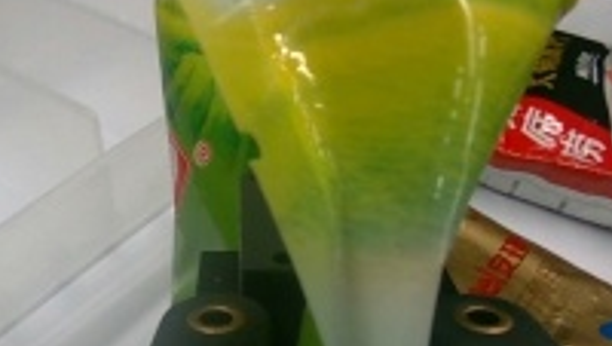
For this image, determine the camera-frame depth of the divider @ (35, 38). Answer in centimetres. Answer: 30.1
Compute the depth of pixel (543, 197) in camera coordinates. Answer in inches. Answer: 11.6
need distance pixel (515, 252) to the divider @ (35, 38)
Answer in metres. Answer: 0.226
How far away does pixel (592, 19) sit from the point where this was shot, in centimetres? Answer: 46.1
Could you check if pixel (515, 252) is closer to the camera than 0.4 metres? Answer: yes
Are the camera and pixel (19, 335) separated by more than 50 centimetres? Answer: no
